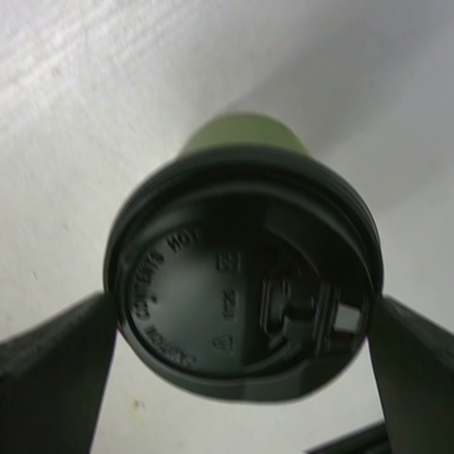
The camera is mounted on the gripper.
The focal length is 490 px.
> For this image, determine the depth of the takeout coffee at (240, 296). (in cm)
14.6 cm
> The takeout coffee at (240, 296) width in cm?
8.6 cm
